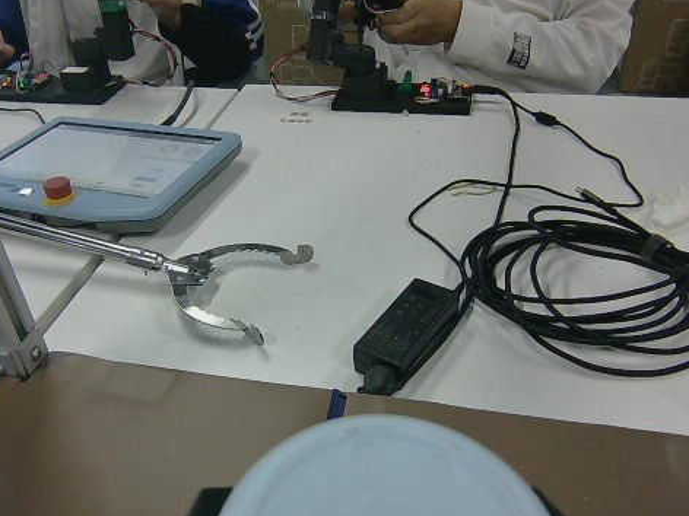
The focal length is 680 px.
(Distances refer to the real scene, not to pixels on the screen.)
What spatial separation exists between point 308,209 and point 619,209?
0.338 metres

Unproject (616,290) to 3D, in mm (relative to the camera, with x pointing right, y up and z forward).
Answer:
(248, -30, 628)

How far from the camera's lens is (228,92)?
106.2 cm

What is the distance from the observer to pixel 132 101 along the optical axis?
1.045 m

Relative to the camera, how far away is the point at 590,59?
1158 mm

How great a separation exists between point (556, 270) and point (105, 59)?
2.558 feet

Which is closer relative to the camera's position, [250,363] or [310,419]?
[310,419]

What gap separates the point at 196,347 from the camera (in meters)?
0.594

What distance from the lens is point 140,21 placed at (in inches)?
46.80

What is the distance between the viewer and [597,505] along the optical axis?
370 mm

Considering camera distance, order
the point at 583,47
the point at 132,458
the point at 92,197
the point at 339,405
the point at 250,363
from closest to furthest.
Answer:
the point at 132,458 < the point at 339,405 < the point at 250,363 < the point at 92,197 < the point at 583,47

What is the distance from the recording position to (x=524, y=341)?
585mm

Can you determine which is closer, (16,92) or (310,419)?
(310,419)

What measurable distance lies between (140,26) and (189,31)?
12.3 centimetres

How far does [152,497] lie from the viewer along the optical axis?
0.381 m

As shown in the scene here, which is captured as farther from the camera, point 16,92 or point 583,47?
point 583,47

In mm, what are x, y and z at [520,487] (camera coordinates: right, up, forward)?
(32, -42, 123)

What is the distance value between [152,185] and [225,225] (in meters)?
0.097

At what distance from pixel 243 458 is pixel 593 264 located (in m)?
0.413

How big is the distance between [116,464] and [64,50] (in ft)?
4.000

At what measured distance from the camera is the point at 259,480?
126mm

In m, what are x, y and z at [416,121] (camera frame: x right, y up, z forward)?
(0.099, 0.188, 0.946)

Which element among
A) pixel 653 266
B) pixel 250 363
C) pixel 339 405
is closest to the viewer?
pixel 339 405
